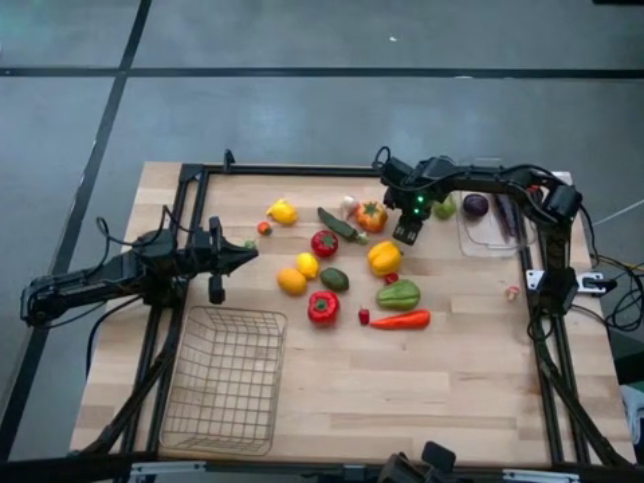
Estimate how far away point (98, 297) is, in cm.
91.4
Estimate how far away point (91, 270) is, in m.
0.86
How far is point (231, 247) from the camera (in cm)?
90.5
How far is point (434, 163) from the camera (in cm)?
88.0
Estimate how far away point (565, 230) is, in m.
0.74
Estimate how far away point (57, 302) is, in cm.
90.4
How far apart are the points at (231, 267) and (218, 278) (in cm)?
6.4
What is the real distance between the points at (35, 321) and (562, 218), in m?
1.06
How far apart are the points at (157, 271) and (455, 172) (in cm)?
62.9
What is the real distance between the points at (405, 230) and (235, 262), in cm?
39.8
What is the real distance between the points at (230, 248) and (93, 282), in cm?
27.4
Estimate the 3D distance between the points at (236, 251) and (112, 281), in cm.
24.7
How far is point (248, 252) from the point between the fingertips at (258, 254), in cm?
2.0
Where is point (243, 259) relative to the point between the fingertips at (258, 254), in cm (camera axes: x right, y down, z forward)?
-2.7, 1.1, -2.0
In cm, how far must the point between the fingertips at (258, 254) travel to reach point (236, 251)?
4.5
